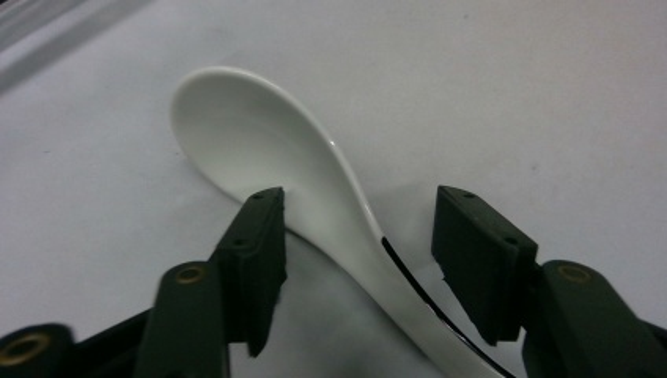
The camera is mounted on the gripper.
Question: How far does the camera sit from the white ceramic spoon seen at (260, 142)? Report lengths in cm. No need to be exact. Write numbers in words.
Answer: nine centimetres

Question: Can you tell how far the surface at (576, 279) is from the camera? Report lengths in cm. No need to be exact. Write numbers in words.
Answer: six centimetres

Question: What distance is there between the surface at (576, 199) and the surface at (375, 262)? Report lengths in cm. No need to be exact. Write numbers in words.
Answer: seven centimetres

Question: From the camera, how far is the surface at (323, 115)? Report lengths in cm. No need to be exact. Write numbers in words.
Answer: eleven centimetres

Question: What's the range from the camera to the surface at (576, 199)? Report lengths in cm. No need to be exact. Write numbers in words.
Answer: eleven centimetres

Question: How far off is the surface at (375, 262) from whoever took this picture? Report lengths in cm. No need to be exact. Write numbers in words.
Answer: nine centimetres

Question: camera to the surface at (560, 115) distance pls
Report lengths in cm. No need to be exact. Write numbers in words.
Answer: eleven centimetres

